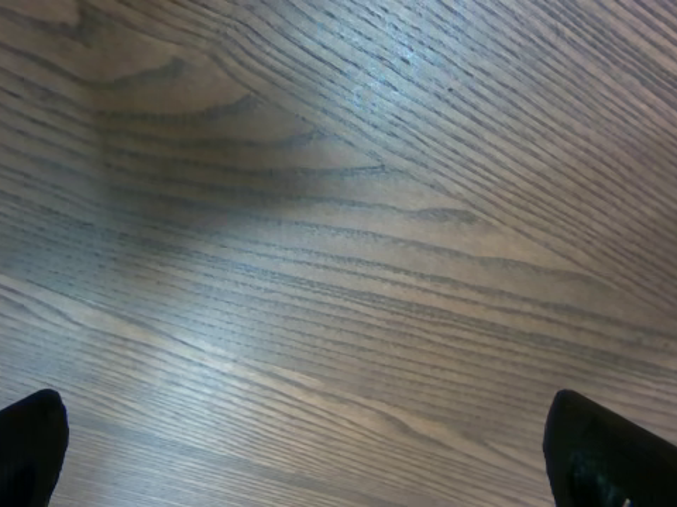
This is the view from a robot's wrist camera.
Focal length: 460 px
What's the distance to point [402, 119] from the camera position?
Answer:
Around 19.8 centimeters.
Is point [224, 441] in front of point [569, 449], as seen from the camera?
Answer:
No
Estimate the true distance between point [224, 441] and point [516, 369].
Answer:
About 17.6 centimeters.
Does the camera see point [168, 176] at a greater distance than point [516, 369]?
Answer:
No
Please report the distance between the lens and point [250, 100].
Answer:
Approximately 18.3 centimeters.
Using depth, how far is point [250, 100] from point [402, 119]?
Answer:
Looks like 6.5 centimeters.
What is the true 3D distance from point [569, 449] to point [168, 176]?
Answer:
My estimate is 16.9 centimeters.
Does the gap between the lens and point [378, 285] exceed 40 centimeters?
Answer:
No
